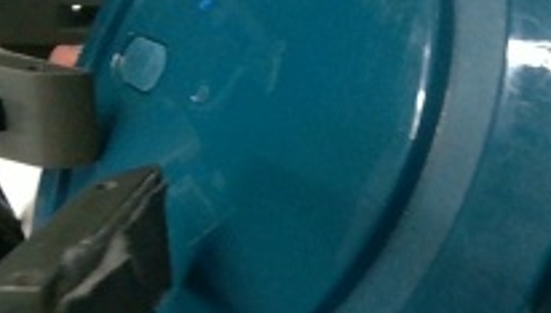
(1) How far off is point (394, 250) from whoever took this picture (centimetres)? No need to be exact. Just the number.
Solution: 7
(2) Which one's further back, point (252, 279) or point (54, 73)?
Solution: point (54, 73)
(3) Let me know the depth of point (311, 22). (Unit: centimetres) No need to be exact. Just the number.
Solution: 9
